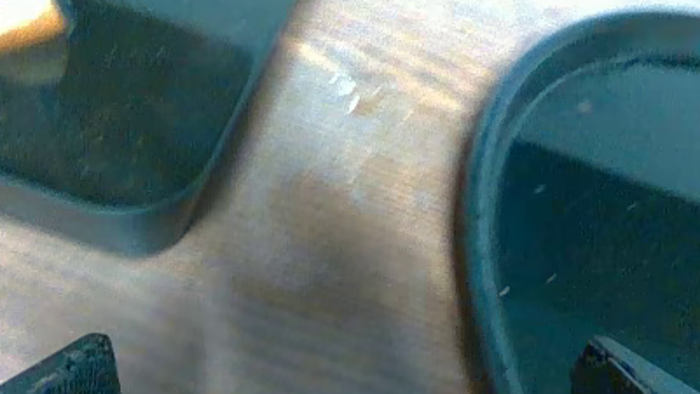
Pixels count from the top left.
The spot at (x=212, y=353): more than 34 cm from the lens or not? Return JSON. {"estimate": false}
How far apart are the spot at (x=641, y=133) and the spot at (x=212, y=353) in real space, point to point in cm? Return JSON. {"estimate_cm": 23}
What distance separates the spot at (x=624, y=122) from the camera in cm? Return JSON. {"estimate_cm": 28}
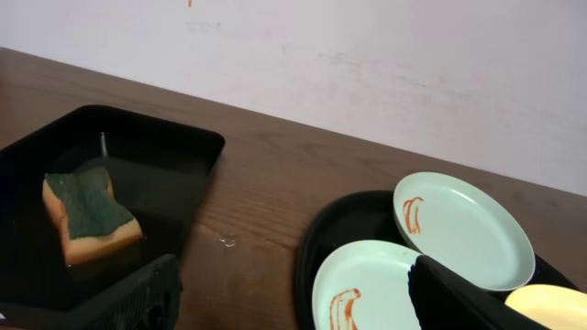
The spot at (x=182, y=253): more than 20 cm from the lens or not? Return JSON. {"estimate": true}
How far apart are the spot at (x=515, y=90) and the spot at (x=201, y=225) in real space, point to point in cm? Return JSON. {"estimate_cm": 63}
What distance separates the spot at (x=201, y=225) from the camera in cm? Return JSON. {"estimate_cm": 32}
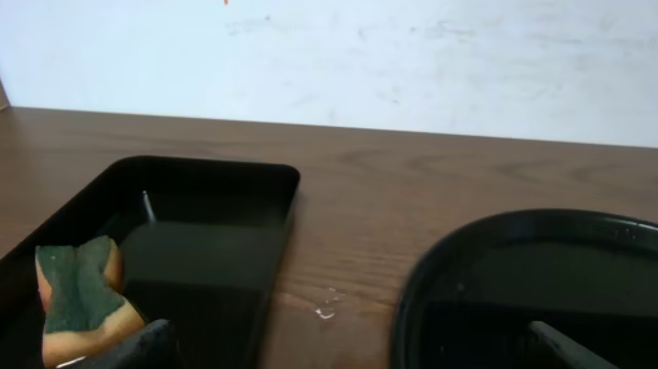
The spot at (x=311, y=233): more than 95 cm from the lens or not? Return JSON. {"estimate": false}
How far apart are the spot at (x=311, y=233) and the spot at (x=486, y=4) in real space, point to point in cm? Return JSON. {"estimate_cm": 35}
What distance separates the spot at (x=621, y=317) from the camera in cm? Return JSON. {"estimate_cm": 31}
